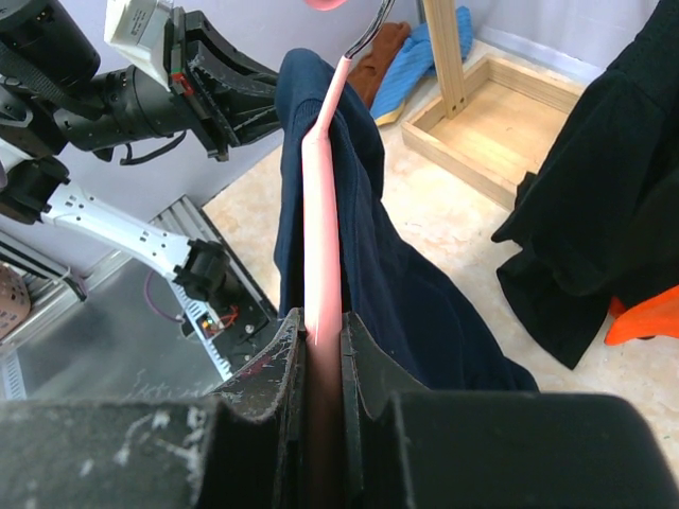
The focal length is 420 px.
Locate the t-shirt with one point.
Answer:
(393, 286)

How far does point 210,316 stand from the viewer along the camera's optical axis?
752 mm

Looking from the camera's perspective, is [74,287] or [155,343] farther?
[74,287]

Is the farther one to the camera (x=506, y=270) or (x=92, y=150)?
(x=506, y=270)

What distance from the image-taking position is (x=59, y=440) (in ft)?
0.104

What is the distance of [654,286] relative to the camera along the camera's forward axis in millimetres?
359

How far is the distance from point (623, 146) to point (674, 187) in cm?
4.7

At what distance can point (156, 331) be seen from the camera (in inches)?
30.48

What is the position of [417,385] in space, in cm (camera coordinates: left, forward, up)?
(-1.5, 8.2, -2.5)

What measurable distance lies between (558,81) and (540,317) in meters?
0.440

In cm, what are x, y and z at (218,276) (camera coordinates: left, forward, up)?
(19.0, 65.0, -2.8)

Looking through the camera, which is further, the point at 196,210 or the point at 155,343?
the point at 196,210

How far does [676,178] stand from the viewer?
0.879 feet

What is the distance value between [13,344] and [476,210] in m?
0.977

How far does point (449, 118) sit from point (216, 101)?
59.9 cm

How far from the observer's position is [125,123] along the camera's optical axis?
33.3cm

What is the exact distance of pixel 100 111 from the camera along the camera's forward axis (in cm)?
32.5

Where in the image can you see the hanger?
[321,202]

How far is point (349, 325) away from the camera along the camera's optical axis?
12.3 cm
